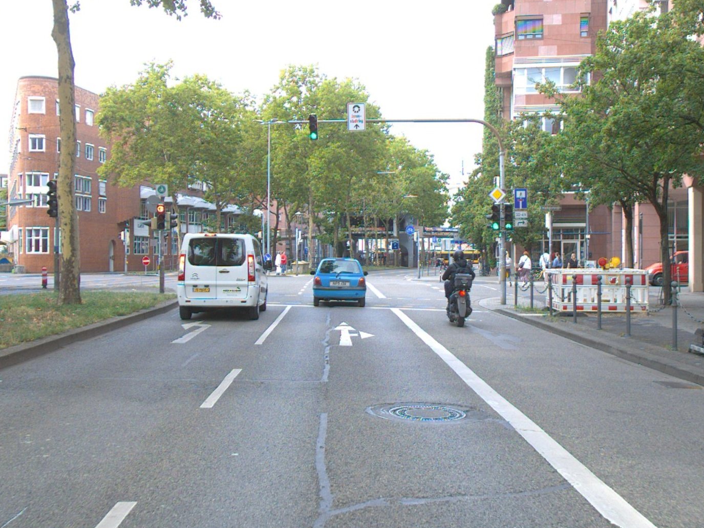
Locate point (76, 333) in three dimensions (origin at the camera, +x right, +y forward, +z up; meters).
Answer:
(-4.74, 14.33, -1.14)

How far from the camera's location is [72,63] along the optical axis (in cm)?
1932

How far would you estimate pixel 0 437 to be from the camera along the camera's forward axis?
23.1 feet

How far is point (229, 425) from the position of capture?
762 cm

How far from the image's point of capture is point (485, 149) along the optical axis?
57708 millimetres

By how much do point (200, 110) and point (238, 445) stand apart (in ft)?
212

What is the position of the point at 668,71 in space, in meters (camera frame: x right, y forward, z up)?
(6.17, 15.96, 3.58)

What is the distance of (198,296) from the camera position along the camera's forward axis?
61.8ft

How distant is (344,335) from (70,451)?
9.50 m

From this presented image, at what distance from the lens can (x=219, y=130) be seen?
68.3m

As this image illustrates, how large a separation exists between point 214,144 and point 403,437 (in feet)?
213

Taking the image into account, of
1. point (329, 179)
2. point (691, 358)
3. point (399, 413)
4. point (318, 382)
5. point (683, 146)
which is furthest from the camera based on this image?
point (329, 179)

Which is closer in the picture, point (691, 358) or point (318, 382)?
point (318, 382)

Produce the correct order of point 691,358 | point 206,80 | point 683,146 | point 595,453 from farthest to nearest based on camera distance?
point 206,80 > point 683,146 > point 691,358 > point 595,453

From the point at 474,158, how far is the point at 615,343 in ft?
153

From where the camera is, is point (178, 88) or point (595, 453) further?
point (178, 88)

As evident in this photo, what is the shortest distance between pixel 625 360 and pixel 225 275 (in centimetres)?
935

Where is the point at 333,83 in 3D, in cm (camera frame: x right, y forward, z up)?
(-145, 6462, 1348)

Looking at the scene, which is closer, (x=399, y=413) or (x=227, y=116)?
(x=399, y=413)

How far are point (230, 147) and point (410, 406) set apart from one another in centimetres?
6275

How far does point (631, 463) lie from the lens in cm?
631

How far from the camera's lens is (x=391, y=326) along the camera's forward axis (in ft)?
59.2

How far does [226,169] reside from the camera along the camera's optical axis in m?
76.6
